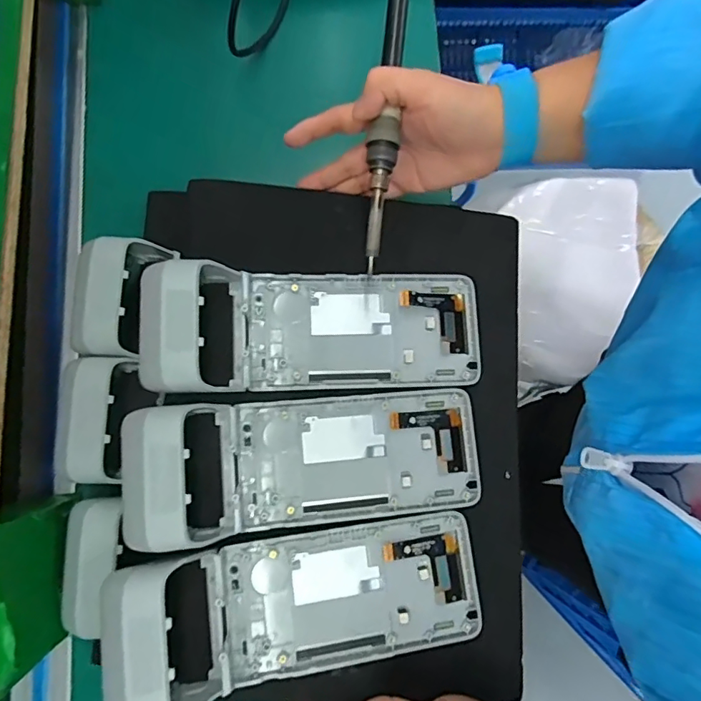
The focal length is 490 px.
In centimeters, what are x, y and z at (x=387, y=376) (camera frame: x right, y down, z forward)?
(2.6, 1.8, 34.4)

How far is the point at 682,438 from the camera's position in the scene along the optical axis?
20.2cm

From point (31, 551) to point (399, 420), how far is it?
23.7cm

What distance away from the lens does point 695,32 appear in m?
0.258

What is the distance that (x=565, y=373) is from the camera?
0.675 metres

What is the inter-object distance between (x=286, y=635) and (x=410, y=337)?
0.680ft

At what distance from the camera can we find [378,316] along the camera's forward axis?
350mm

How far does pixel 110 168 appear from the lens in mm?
407

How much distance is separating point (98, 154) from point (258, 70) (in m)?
0.163

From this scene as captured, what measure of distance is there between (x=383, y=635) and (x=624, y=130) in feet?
1.115

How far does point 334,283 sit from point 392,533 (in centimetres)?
17.3

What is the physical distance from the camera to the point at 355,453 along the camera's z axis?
33.3 centimetres

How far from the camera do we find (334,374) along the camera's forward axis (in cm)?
34.0

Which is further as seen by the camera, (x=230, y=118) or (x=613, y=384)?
(x=230, y=118)

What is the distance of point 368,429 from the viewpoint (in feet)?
1.102

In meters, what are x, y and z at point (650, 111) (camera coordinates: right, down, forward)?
(0.167, -0.133, 0.275)

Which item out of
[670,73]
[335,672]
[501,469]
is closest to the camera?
[670,73]

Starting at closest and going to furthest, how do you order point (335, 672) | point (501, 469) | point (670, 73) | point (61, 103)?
point (670, 73)
point (335, 672)
point (501, 469)
point (61, 103)

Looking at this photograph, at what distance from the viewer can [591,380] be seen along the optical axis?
0.946 feet

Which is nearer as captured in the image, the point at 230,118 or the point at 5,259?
the point at 5,259

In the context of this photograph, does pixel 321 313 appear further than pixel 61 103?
No

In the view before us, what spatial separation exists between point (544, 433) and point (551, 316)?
24.9 cm

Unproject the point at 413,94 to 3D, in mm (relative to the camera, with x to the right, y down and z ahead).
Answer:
(36, -149, 288)
